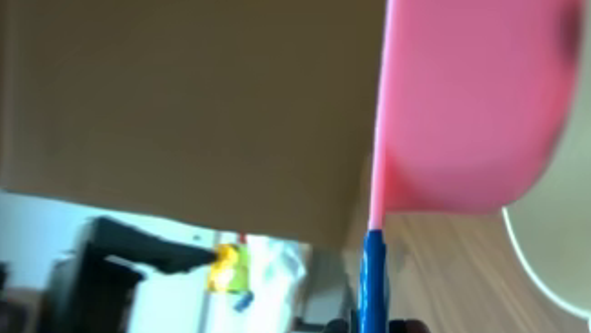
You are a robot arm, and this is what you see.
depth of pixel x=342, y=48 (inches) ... 37.6
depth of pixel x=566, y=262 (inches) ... 9.0
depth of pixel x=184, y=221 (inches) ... 42.5
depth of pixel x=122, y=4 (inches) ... 37.2
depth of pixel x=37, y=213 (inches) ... 105.3
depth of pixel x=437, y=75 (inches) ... 3.7
